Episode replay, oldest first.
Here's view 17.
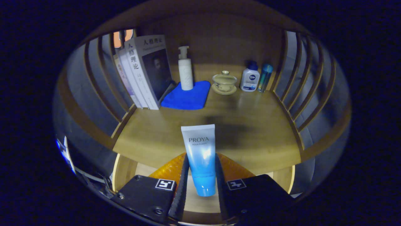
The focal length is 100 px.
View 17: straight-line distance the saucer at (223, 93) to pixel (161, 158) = 28.5 centimeters
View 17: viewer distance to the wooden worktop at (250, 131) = 22.8 centimeters
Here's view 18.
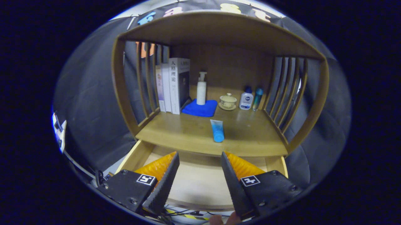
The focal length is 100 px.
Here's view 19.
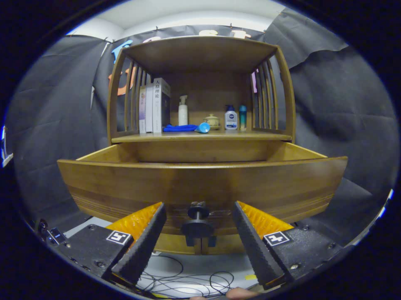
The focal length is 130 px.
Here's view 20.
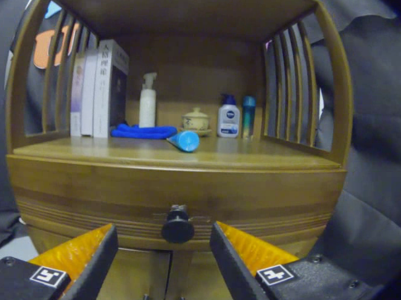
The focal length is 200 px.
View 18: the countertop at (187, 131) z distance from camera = 33.4 centimeters
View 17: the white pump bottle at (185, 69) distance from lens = 30.0 centimeters
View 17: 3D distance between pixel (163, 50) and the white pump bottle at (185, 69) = 11.7 centimeters
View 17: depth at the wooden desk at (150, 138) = 22.6 centimeters
